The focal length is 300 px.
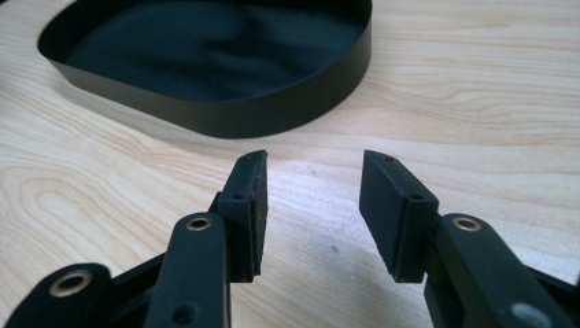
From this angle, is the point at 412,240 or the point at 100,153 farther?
the point at 100,153

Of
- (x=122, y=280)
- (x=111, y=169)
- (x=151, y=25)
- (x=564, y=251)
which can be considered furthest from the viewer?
(x=151, y=25)

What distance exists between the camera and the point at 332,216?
0.447 feet

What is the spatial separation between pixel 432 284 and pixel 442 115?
11.4 centimetres

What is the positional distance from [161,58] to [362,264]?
0.23m

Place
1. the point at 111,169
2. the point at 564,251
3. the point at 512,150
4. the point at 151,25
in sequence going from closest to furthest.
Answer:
1. the point at 564,251
2. the point at 512,150
3. the point at 111,169
4. the point at 151,25

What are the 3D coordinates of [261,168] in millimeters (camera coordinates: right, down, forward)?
(-9, 1, 93)

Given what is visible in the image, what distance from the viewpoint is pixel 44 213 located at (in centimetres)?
17.2

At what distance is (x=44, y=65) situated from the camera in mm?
292

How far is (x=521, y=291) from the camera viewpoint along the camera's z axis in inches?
1.93

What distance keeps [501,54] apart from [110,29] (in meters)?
0.34

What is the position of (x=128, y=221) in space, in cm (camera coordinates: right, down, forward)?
(-8.6, 3.0, 15.7)

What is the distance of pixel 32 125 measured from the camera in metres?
0.23

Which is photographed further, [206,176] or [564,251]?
[206,176]

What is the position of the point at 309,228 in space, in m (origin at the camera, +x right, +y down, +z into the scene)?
(0.009, 0.029, 0.135)

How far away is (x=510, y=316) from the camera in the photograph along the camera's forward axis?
0.146ft

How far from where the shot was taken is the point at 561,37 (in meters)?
0.17

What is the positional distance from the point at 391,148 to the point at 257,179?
0.296 ft

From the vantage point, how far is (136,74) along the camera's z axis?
0.790 feet

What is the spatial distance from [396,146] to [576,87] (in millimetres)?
97

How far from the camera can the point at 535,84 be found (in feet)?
0.52

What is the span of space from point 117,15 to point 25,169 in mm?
201

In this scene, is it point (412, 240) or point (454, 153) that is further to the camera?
point (454, 153)
